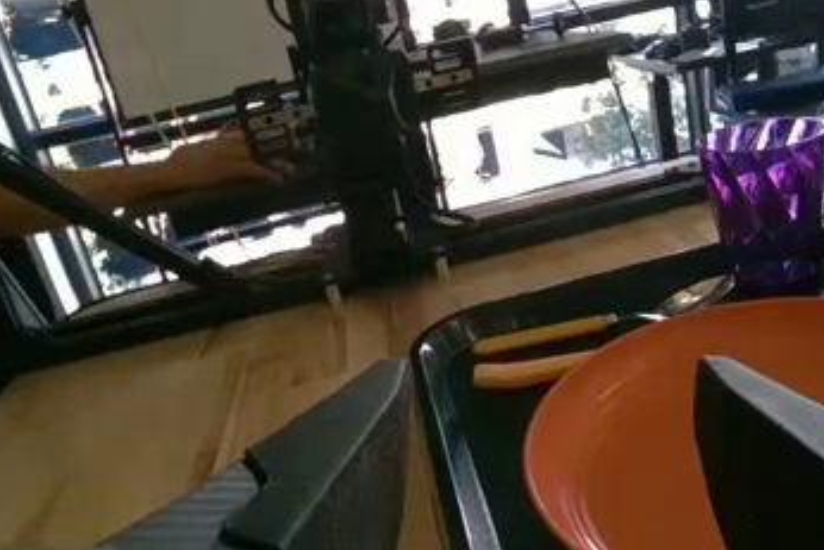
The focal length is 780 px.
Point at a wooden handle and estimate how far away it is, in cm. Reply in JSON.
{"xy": [577, 327], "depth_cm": 56.5}
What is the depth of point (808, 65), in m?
3.394
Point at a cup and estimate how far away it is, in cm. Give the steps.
Location: (763, 155)
Edges: (713, 205), (822, 205)
Size in the image = 822 - 713 = 109 px
True size ≈ 7.8 cm
Distance = focal length × true size / size in the image = 780 × 7.8 / 109 = 55.8 cm
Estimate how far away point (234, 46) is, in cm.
294.1
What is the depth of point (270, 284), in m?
0.764
